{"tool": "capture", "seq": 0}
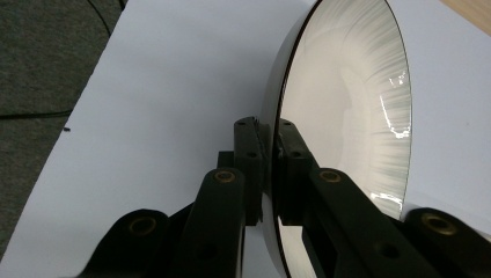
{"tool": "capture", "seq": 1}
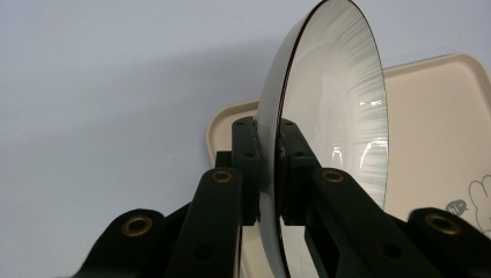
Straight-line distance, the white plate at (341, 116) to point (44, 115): 10 inches.
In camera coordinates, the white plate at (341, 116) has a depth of 7 inches.
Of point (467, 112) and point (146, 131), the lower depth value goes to point (146, 131).
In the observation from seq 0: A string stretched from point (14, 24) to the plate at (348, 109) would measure 35 inches.
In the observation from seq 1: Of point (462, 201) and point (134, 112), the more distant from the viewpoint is point (462, 201).
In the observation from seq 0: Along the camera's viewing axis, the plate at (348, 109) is 7 inches out.
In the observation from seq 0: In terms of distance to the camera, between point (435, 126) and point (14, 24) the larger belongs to point (14, 24).
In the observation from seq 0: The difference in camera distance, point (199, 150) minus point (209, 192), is 4 inches.
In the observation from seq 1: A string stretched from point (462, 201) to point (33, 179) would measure 18 inches.
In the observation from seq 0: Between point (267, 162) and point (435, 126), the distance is 9 inches.
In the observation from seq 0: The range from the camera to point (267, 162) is 4 inches.
